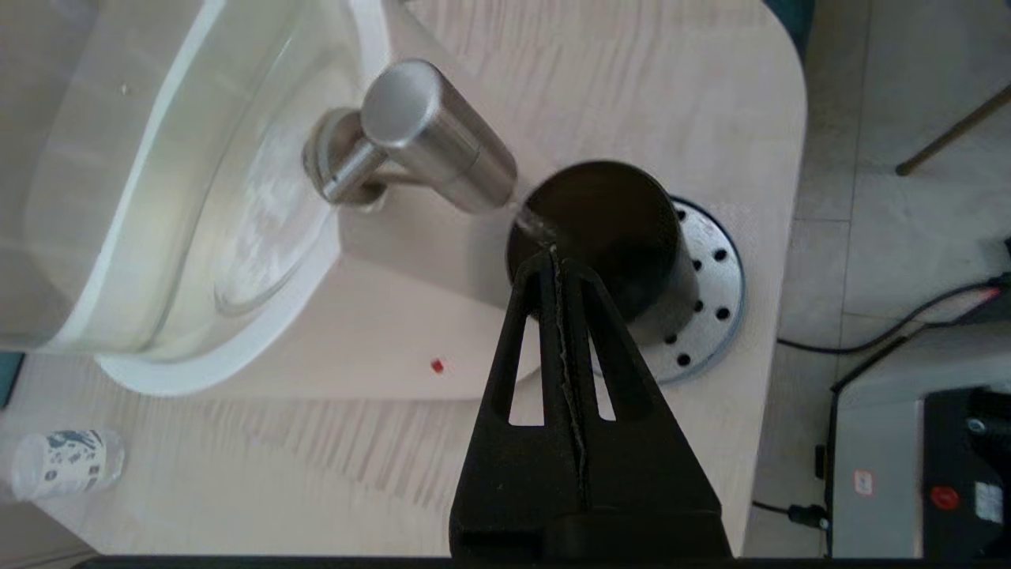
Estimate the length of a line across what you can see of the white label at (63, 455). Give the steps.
Real span ~ 6.7 cm
Edges: (62, 430), (65, 494)
Span in pixels = sqrt((65 - 62)**2 + (494 - 430)**2) = 64 px
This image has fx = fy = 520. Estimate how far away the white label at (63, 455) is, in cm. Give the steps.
Depth = focal length * real span / span in pixels = 520 * 6.7 / 64 = 54.4 cm
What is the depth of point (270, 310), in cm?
18.1
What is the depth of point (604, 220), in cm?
21.8
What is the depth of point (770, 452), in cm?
93.0
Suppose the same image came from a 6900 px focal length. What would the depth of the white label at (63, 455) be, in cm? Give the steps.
Depth = focal length * real span / span in pixels = 6900 * 6.7 / 64 = 722.3 cm
